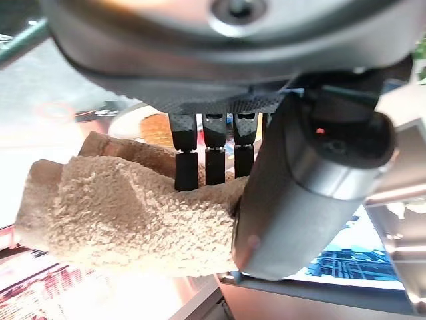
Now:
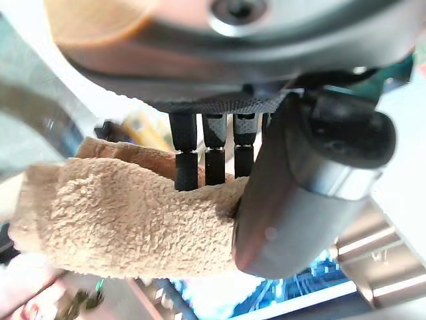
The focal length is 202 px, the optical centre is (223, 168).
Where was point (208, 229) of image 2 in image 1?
moved
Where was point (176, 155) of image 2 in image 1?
on the gripper
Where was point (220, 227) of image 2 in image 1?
moved
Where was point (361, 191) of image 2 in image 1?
on the gripper
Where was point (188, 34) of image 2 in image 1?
on the gripper
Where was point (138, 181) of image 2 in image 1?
moved
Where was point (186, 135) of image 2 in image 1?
on the gripper
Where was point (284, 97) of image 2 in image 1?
on the gripper
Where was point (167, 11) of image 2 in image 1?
on the gripper
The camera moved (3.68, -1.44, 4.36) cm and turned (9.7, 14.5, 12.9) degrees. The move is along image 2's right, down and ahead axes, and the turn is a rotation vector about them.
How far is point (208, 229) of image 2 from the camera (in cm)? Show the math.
In image 1: it moved, so can't triangulate
Depth by eye ≈ 9.7 cm
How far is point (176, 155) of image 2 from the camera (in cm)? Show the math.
In image 1: it moves with the camera, so can't triangulate
Depth by eye ≈ 11.9 cm
